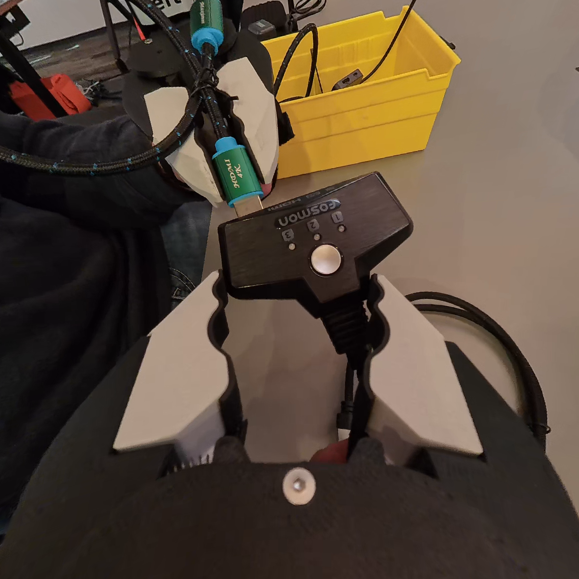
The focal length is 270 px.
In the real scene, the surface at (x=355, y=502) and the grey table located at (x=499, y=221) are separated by 35 cm, point to point.
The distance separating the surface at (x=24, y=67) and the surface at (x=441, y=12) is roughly 89 cm.
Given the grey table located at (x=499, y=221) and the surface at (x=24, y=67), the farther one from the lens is the surface at (x=24, y=67).
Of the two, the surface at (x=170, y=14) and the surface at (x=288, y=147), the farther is the surface at (x=288, y=147).
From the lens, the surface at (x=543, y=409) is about 19 cm away.
